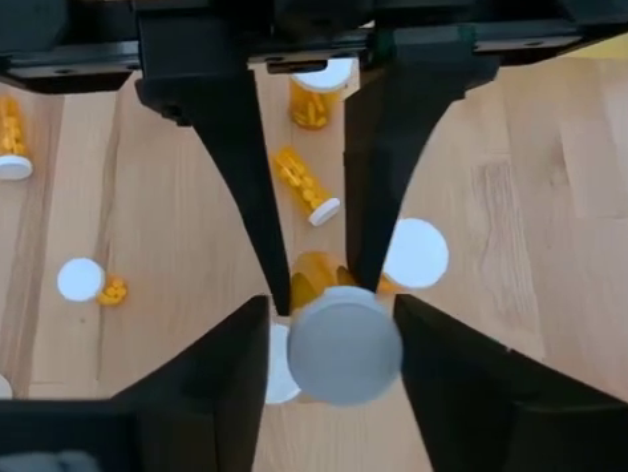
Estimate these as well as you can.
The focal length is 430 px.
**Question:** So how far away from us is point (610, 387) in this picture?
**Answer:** 331 millimetres

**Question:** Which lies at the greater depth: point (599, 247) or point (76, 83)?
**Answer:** point (599, 247)

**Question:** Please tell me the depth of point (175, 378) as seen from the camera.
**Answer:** 63 millimetres

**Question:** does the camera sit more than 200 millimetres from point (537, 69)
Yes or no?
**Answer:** yes

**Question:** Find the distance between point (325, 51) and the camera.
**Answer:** 125 millimetres

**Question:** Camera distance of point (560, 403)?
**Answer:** 58 millimetres

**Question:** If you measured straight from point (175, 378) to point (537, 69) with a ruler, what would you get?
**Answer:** 437 millimetres

